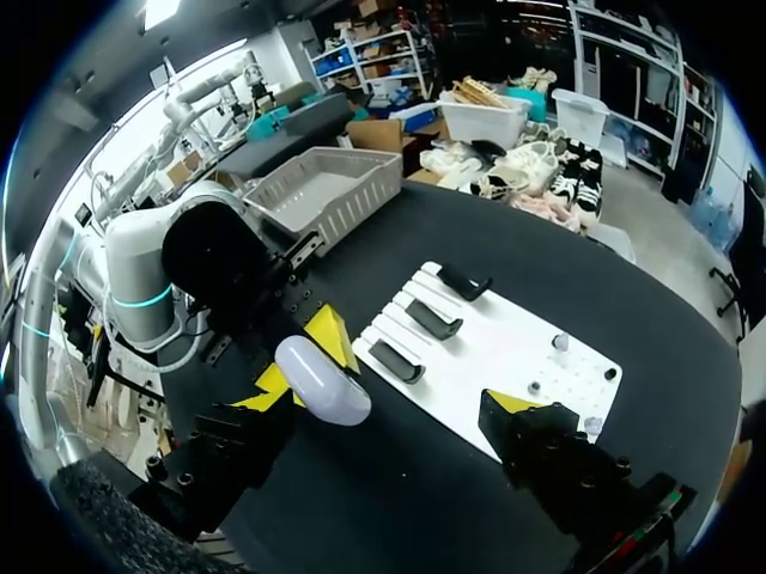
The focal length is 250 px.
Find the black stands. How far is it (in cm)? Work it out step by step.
Location: (430, 318)
Edge pixels: (405, 310), (455, 331)
Size in the image = sqrt((455 - 405)**2 + (331 - 310)**2) = 54 px
Actual size ~ 6.0 cm
Distance from the camera = focal length * actual size / size in the image = 250 * 6.0 / 54 = 27.8 cm
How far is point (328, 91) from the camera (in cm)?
316.8
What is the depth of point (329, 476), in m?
0.226
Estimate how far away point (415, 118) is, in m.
1.682
